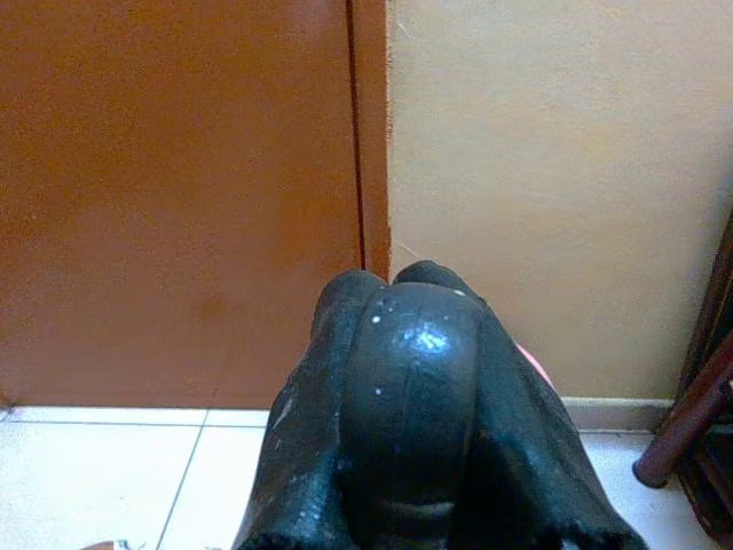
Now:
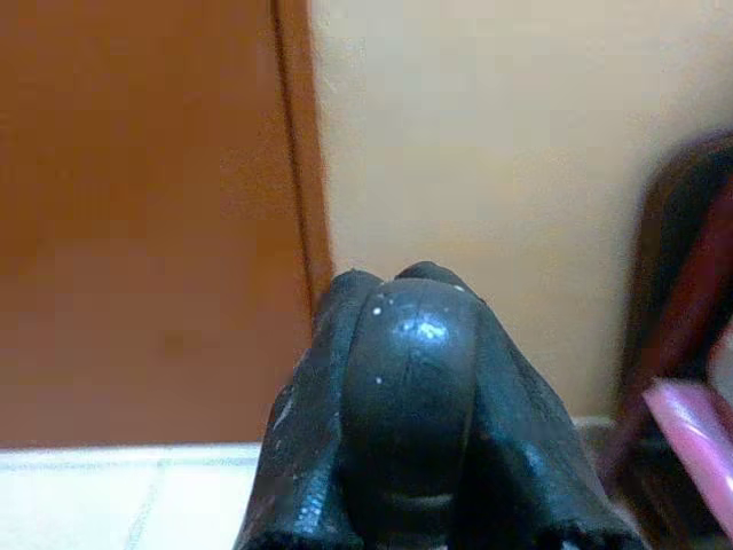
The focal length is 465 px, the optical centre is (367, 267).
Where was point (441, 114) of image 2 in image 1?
[526, 64]
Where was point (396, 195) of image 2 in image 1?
[465, 157]
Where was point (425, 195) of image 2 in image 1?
[497, 157]
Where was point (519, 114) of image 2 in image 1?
[616, 66]
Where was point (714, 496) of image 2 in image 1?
out of view
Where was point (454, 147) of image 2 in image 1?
[536, 103]
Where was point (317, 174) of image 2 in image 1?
[380, 131]
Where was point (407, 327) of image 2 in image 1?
moved
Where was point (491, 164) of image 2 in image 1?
[576, 124]
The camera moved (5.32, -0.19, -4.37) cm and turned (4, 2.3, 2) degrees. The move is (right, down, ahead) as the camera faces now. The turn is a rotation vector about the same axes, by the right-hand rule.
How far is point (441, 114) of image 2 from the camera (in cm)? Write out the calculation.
In image 1: (526, 64)
Lens distortion: small
Without the rotation = (526, 64) rotated by (-4, -2.3, -2) degrees = (495, 99)
Shift in x = 495 - 441 = 54 px
Pixels from centre = 495 - 367 = 128 px
Depth = (focal length * move right - pixels from centre * move ahead) / shift = (465 * 5.32 - 128 * (-4.37)) / 54 = (2473.8 - (-559.36)) / 54 = 3033.16 / 54 = 56.2 cm
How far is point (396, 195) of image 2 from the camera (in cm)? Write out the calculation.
In image 1: (465, 157)
Lens distortion: small
Without the rotation = (465, 157) rotated by (-4, -2.3, -2) degrees = (441, 189)
Shift in x = 441 - 396 = 45 px
Pixels from centre = 441 - 367 = 74 px
Depth = (focal length * move right - pixels from centre * move ahead) / shift = (465 * 5.32 - 74 * (-4.37)) / 45 = (2473.8 - (-323.38)) / 45 = 2797.18 / 45 = 62.2 cm
